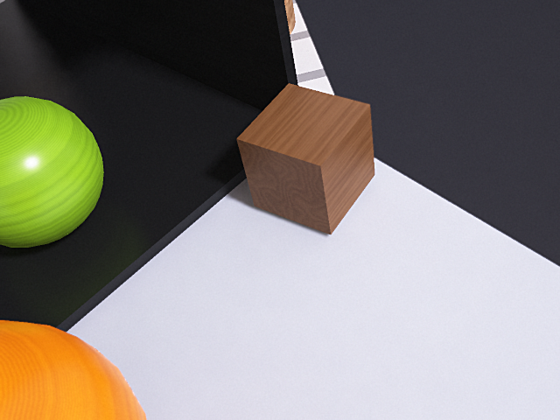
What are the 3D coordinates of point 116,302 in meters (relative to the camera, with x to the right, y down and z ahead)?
(-0.064, 0.036, 0.262)

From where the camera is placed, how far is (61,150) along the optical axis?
0.814 ft

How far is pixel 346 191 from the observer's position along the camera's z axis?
0.870 feet

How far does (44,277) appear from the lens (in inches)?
10.47

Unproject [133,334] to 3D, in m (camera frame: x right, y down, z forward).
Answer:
(-0.055, 0.047, 0.250)

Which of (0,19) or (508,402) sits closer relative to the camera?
(508,402)

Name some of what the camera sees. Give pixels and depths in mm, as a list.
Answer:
- cube (309, 156): 243 mm

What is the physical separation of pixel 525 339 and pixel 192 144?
0.167m

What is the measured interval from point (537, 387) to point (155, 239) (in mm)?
152

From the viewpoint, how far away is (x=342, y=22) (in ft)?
5.225

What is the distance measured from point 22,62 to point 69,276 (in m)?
0.177

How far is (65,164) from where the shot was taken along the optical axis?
24.8 cm

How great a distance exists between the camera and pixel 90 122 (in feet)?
1.094

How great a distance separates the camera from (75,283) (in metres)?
0.261

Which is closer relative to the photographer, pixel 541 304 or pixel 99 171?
pixel 541 304

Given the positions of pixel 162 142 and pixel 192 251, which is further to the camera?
pixel 162 142

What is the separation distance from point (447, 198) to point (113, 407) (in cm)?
104.4

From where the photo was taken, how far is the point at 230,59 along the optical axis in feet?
1.014
